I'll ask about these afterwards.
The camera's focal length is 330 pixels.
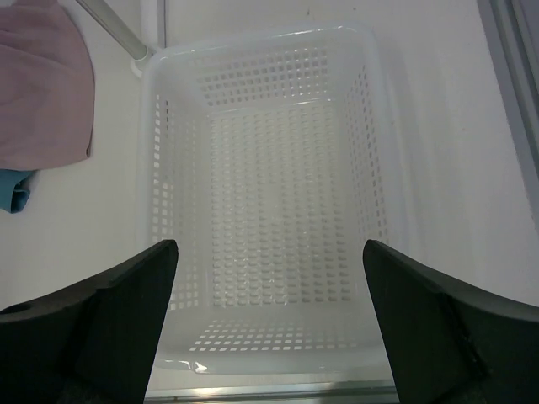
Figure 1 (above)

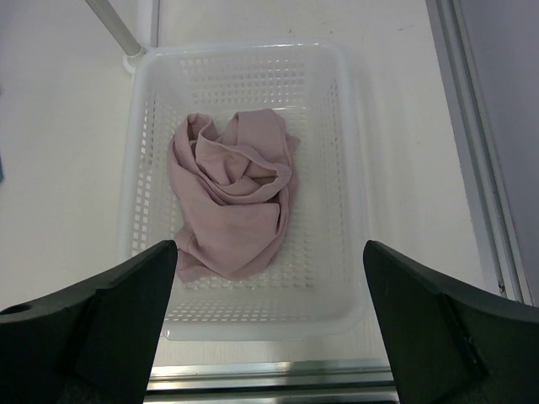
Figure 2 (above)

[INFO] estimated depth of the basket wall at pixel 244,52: 0.412 m.
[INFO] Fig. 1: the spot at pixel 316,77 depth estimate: 0.405 m.
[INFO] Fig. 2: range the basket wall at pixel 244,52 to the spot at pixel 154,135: 0.154 m.
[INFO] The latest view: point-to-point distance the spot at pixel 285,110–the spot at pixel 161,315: 0.409 m.
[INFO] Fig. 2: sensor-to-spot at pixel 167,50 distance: 0.413 m.
